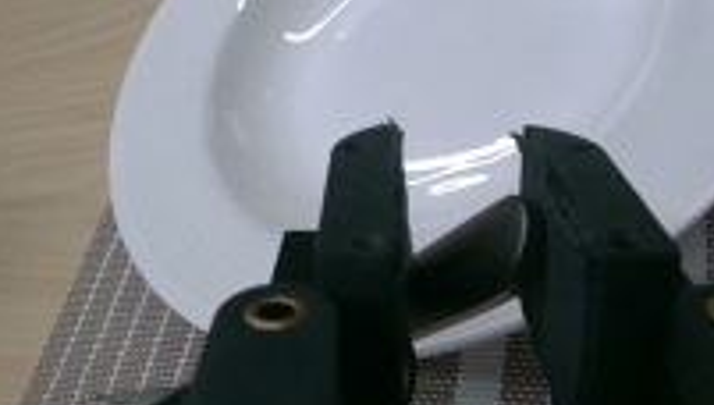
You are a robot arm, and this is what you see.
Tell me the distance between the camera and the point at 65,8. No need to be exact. 0.40 m
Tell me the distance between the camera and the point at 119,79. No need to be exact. 0.34 m
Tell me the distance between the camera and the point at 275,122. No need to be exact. 0.25 m
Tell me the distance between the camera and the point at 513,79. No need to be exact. 0.22 m
